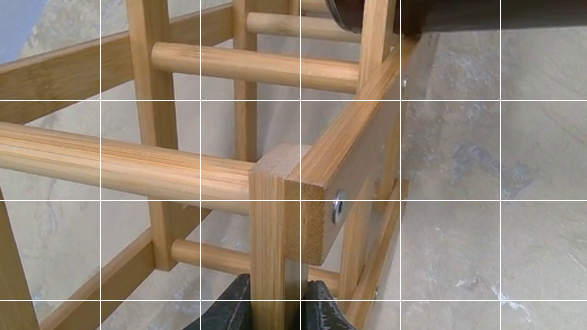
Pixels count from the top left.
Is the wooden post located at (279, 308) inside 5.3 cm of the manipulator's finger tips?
Yep.

